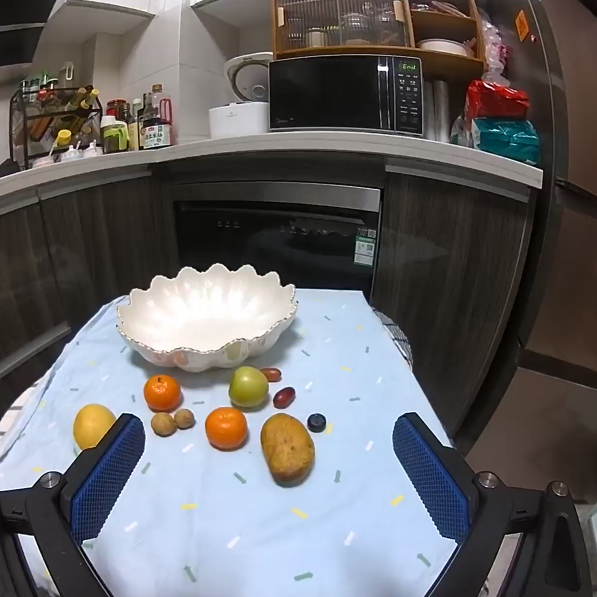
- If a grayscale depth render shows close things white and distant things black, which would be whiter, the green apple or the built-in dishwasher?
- The green apple.
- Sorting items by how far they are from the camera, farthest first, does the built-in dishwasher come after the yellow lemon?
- No.
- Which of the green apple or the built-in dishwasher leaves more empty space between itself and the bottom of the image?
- The built-in dishwasher.
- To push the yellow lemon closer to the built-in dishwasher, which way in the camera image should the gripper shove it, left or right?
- Right.
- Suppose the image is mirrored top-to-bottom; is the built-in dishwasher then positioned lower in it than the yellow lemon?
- Yes.
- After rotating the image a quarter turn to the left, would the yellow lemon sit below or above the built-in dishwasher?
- Below.
